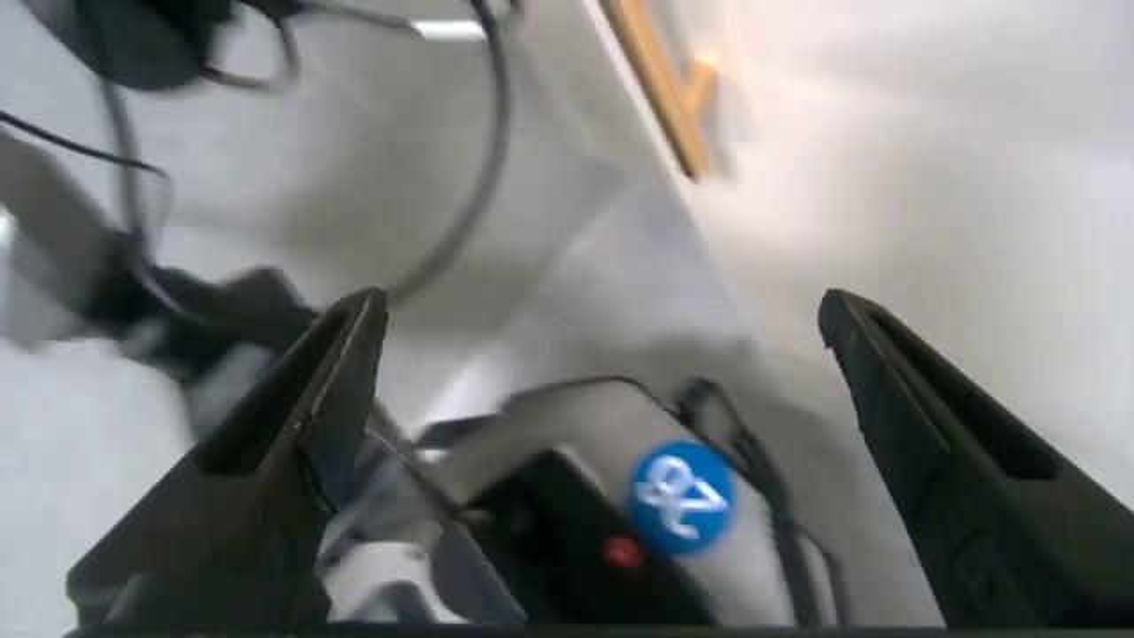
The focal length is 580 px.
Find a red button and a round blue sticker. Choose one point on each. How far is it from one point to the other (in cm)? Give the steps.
Red button: at (621, 548), depth: about 51.3 cm
Round blue sticker: at (683, 495), depth: about 51.0 cm
Difference across the image: about 7.2 cm
Depth difference = 51.3 - 51.0 = 0.3 cm
Straight-line distance = sqrt(difference across the image^2 + depth difference^2) = sqrt(7.2^2 + 0.3^2) = 7.2 cm
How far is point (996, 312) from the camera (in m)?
0.398
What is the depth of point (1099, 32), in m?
0.214
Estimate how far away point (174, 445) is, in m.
0.737
